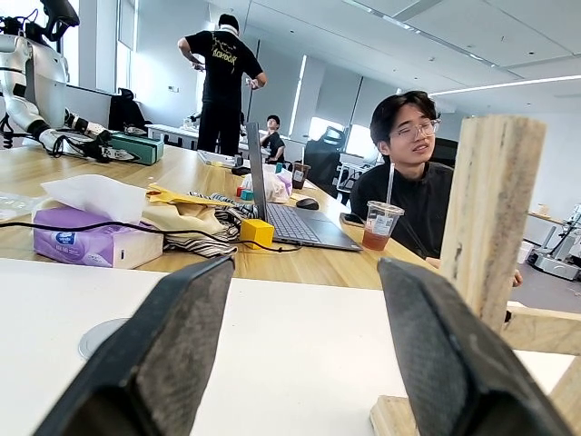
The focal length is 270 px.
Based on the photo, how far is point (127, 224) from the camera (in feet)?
1.17

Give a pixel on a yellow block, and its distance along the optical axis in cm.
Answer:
(257, 230), 50.3 cm

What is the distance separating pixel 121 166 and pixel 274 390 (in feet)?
2.77

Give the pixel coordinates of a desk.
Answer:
(299,262)

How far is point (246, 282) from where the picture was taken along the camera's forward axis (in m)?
0.37

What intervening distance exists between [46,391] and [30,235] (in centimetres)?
27.6

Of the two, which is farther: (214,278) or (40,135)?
(40,135)

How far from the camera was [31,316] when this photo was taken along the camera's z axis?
0.799 ft

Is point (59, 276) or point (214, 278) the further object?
point (59, 276)

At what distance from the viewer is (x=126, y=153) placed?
0.88 metres

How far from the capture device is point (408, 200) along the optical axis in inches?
37.88

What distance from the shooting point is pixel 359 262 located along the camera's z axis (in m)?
0.56

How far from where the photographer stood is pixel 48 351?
0.714 feet

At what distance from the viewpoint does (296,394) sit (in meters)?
0.23

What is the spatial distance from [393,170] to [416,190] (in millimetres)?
105

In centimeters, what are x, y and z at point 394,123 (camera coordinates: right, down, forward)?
(31.9, -38.9, 92.3)

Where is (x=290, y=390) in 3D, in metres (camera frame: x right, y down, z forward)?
(-0.007, 0.130, 0.238)

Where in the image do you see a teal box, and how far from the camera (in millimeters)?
[136,148], 894 millimeters

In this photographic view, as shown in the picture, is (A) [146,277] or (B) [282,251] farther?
(B) [282,251]

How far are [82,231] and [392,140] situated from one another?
898mm

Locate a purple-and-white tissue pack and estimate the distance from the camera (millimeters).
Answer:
(81, 243), 338 millimeters

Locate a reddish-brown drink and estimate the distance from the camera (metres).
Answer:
[377,238], 0.659 metres
